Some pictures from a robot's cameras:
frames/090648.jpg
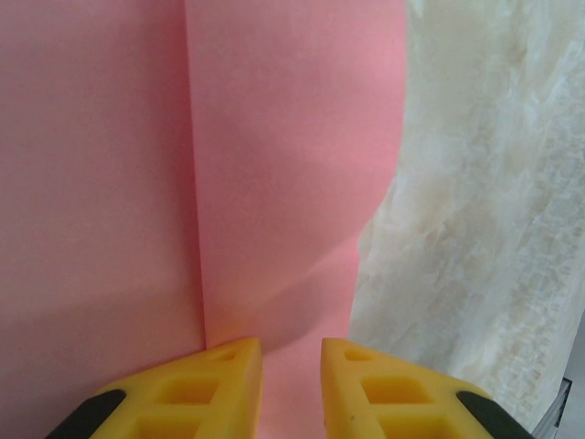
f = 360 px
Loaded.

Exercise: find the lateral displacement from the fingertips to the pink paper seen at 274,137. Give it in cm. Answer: In the left-right direction, the pink paper seen at 274,137 is displaced from the claw by 0.3 centimetres left.
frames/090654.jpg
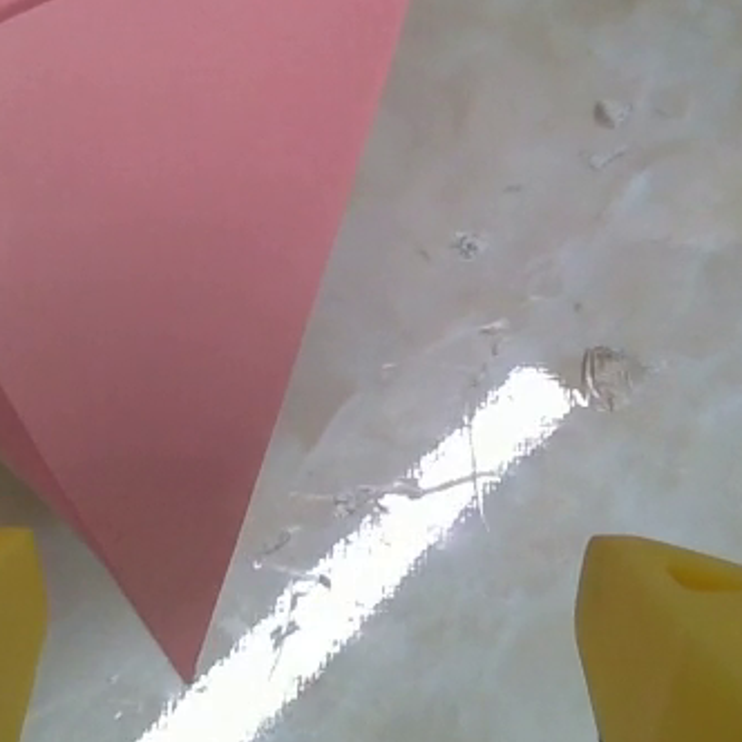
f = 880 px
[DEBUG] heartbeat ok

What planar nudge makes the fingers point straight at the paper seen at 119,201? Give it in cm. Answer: To line the gripper up with the paper seen at 119,201, it should move 2.3 centimetres left and 3.1 centimetres up.
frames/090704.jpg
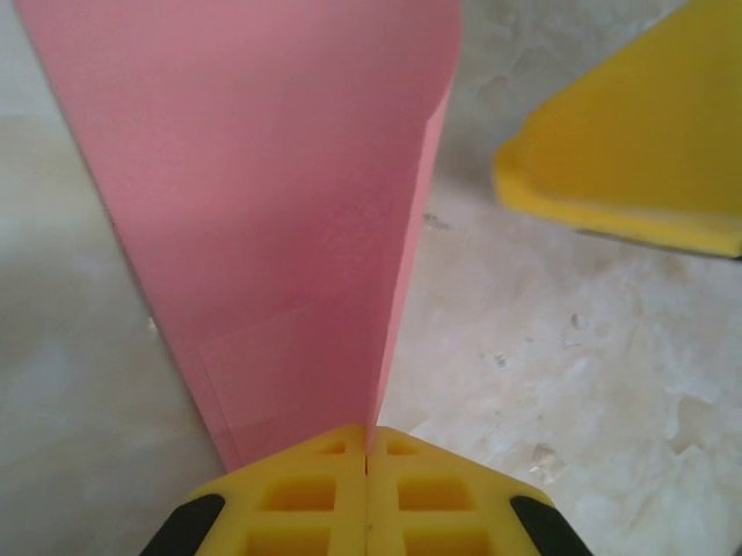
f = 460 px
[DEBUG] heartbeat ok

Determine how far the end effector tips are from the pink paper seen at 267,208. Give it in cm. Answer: The pink paper seen at 267,208 sits 6.5 centimetres from the gripper's fingertips.
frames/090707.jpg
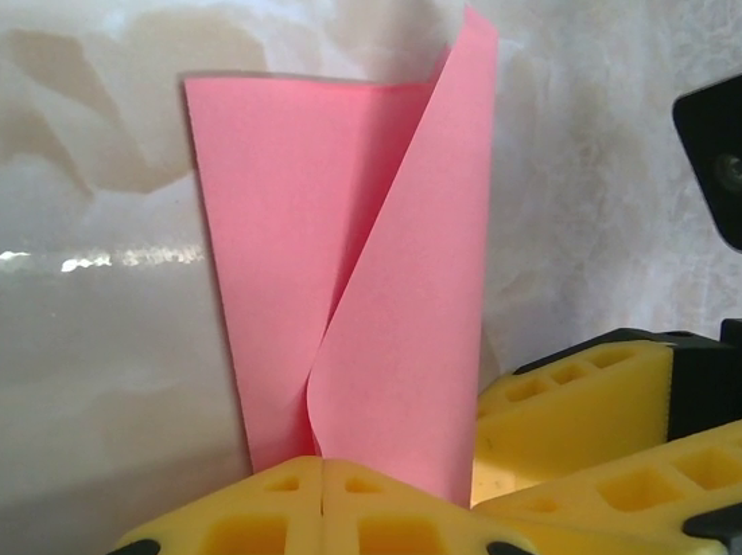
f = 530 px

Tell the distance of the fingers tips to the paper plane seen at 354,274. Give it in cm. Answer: Straight-line range from the fingertips to the paper plane seen at 354,274: 3.9 centimetres.
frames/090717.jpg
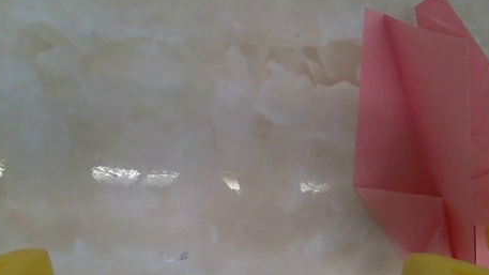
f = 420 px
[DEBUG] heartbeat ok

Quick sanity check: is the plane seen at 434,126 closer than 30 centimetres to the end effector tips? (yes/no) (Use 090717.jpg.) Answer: yes
